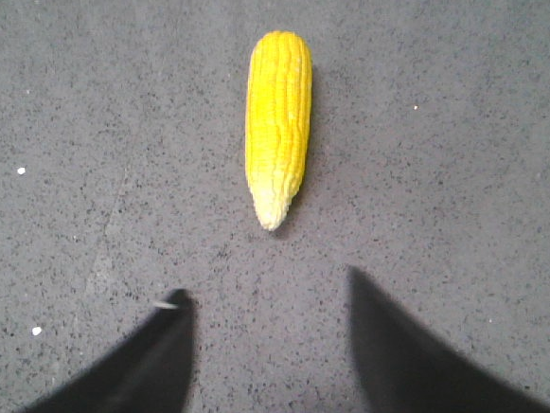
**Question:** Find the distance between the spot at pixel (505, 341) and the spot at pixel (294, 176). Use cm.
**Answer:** Approx. 16 centimetres

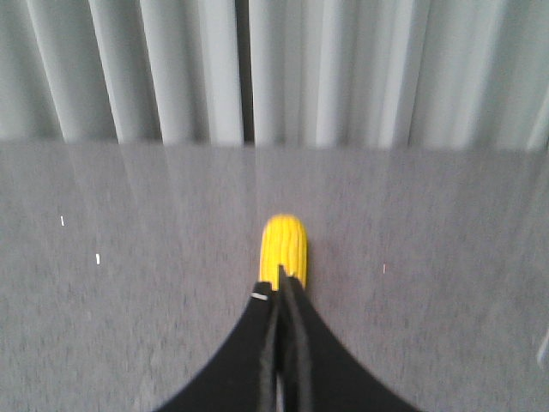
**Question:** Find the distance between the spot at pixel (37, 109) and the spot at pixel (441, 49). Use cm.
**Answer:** Approx. 73 centimetres

